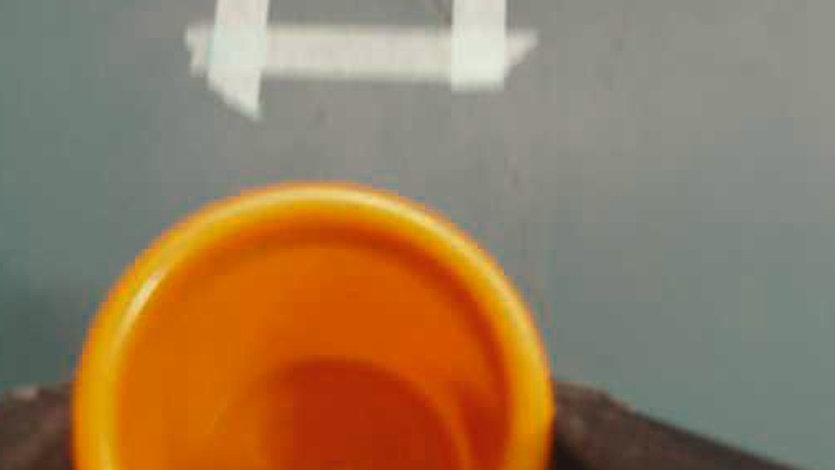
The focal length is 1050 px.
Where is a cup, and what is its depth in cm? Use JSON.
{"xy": [312, 423], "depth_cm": 15.8}
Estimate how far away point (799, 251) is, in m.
0.188
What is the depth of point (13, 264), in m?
0.197
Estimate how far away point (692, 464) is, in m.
0.100
